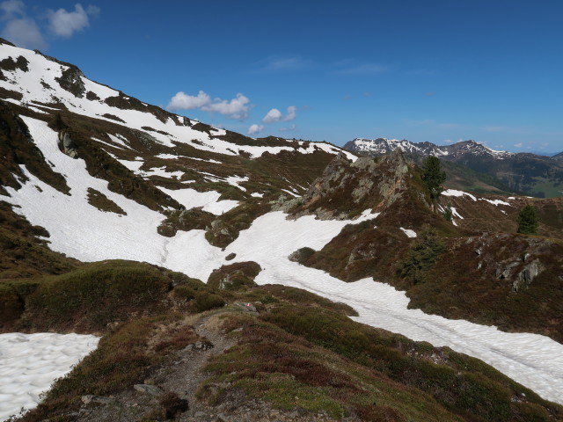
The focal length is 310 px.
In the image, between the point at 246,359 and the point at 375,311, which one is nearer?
the point at 246,359

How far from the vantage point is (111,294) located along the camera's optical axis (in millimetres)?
21188

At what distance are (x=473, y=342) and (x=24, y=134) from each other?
93.6 meters

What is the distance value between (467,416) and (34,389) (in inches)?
796

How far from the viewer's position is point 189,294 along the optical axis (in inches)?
935

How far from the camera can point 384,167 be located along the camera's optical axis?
69.1 metres

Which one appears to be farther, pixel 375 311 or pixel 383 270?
pixel 383 270

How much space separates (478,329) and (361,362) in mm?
16364

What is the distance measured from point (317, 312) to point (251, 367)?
12.7 meters

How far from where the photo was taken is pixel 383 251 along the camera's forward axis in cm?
4594

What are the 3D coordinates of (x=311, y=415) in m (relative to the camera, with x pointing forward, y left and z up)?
(9.35, -0.93, -6.26)

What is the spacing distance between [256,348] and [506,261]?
103ft

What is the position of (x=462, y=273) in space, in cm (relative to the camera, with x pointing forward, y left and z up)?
(3541, -2096, -729)

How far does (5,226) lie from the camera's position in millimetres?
42562

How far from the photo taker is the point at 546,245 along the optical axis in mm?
32031

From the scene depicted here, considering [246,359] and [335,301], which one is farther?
[335,301]

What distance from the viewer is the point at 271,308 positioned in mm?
25562

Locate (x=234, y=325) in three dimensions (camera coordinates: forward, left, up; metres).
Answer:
(18.88, 2.91, -7.10)

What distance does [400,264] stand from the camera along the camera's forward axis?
41.2 m

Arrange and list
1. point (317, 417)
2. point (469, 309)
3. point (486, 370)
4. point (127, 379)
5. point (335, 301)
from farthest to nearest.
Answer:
point (335, 301)
point (469, 309)
point (486, 370)
point (127, 379)
point (317, 417)

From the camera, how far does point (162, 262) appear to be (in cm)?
5972

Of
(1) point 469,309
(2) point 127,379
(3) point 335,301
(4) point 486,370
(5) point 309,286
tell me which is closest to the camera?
(2) point 127,379

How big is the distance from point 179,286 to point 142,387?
500 inches
